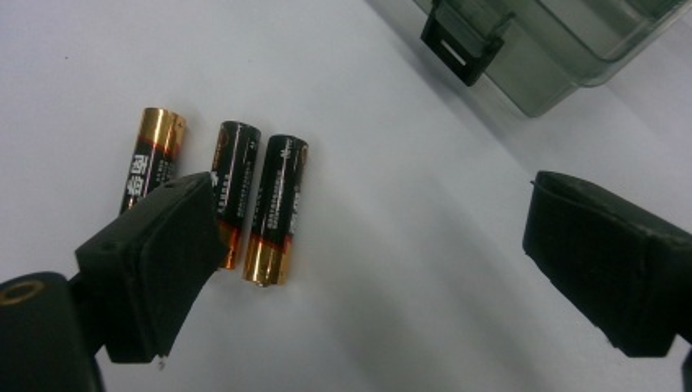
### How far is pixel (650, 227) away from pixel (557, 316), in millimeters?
around 69 millimeters

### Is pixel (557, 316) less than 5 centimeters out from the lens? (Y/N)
N

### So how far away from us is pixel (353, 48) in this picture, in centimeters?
around 13.8 centimeters

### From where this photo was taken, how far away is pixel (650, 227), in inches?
around 2.5 inches

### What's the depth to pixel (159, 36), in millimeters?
around 140 millimeters

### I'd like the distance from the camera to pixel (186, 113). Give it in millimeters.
around 134 millimeters

